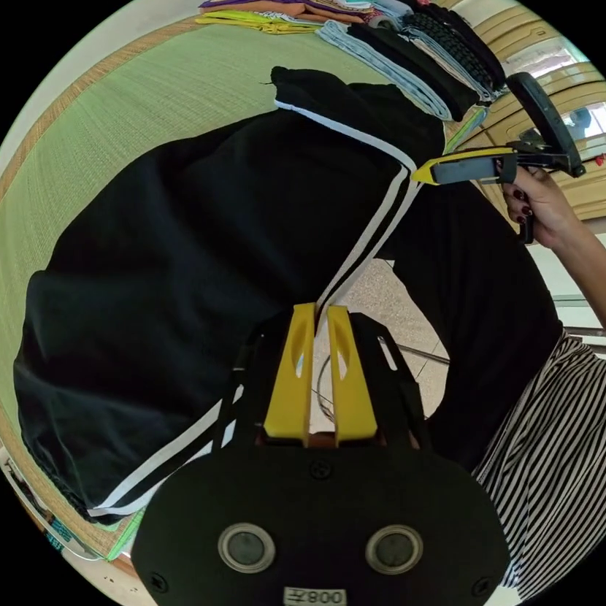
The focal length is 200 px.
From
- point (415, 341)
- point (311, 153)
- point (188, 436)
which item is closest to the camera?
point (188, 436)

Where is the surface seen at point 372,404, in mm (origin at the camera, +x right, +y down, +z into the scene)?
(25, 37, 66)

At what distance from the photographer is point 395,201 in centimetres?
23.3

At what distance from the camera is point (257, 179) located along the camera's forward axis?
7.93 inches

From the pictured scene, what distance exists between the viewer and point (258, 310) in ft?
0.642

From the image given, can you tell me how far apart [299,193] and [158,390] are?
0.258 meters

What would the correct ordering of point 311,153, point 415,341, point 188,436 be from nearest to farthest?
point 188,436 < point 311,153 < point 415,341

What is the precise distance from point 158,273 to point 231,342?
0.102m

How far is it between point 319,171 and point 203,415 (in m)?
0.297

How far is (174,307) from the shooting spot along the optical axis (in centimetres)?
18.1

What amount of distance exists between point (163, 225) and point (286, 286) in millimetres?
140

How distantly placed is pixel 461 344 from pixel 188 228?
1.239 ft

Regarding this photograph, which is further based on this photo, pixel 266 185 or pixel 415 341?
pixel 415 341

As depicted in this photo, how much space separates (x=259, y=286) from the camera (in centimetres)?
19.8

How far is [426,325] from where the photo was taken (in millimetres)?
946

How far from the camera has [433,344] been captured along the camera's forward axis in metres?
0.968

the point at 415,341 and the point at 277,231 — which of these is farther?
the point at 415,341

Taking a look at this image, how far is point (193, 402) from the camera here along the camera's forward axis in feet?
0.580

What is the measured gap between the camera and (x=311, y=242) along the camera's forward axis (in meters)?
0.211

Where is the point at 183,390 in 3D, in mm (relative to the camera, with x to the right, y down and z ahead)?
(-122, 85, 177)

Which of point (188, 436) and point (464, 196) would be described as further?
point (464, 196)

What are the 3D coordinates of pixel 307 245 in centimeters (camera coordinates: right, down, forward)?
(0.4, -6.0, 20.9)

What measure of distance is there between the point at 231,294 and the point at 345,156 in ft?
0.727
